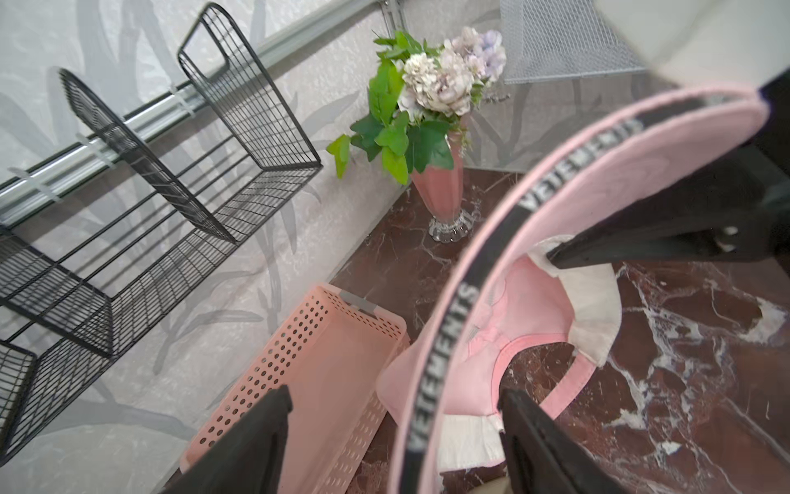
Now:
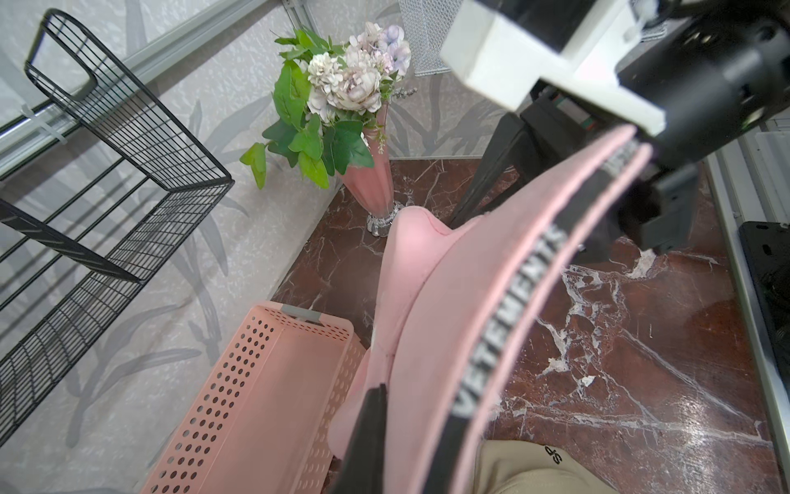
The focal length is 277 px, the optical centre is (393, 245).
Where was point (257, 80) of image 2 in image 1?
[348, 78]
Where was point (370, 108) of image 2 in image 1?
[457, 110]
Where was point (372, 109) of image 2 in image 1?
[459, 112]
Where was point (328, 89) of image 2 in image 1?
[420, 89]
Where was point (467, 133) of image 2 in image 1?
[549, 148]
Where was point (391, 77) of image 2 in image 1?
[483, 81]
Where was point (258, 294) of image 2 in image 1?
[317, 277]
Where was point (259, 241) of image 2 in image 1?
[326, 227]
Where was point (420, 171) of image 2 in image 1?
[491, 182]
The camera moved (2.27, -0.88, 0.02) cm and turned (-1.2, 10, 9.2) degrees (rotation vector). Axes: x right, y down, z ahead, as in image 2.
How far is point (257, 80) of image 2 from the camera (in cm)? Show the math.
Match in image 1: (348, 78)
Lens distortion: small, but non-square pixels can throw off triangulation
Estimated depth ≈ 55.2 cm
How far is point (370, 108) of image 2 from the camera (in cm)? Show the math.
Match in image 1: (457, 110)
Lens distortion: small, but non-square pixels can throw off triangulation
Estimated depth ≈ 35.4 cm
